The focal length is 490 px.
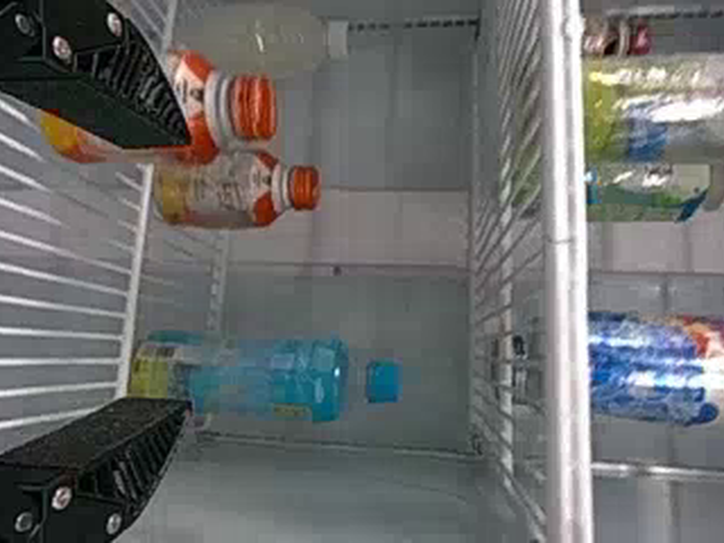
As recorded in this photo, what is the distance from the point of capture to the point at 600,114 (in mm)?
245

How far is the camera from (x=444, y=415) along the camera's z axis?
19.85 inches

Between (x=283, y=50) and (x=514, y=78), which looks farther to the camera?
(x=283, y=50)

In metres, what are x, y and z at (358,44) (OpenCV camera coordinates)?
(-0.004, -0.271, 0.582)

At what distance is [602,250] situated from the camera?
0.502 meters

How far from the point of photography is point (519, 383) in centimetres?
34.8

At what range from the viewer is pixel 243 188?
0.386 m

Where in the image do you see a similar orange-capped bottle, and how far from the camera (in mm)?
(234, 191), 387 mm

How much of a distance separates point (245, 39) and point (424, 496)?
39.0 cm

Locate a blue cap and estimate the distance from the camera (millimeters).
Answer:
(383, 383), 364 millimeters

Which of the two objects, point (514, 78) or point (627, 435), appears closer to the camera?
point (514, 78)

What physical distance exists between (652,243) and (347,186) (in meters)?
0.327

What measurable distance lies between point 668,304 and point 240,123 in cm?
46.5

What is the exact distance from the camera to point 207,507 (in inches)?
11.63

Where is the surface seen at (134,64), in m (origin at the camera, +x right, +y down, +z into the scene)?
(-0.071, -0.065, 0.153)

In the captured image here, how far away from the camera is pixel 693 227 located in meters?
0.493

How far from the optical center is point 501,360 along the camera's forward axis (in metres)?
0.318

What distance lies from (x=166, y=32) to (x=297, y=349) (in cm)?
29.3

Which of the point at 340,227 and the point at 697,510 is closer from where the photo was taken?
the point at 697,510
